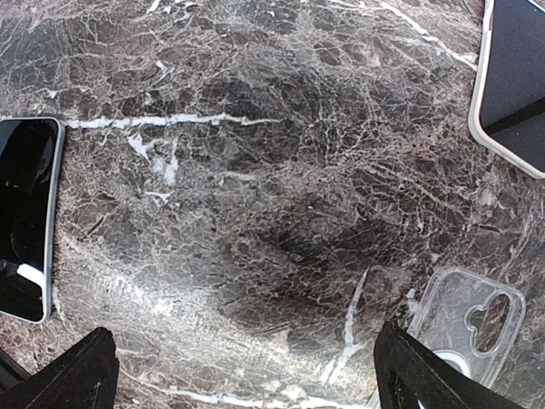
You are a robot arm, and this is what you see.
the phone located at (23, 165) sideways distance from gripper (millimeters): 161 to the left
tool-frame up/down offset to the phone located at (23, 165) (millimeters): 24 up
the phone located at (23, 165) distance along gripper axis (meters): 0.112
